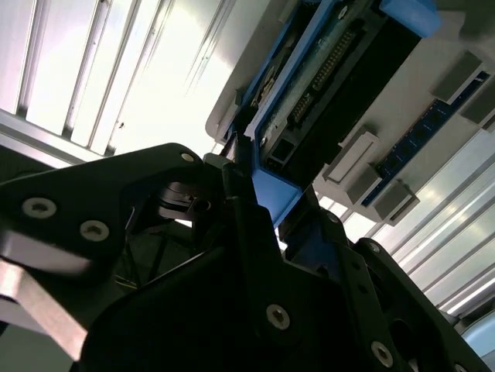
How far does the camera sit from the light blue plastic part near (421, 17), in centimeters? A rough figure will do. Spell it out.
nine centimetres
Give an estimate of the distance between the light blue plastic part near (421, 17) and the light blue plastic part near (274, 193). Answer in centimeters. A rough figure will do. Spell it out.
seven centimetres
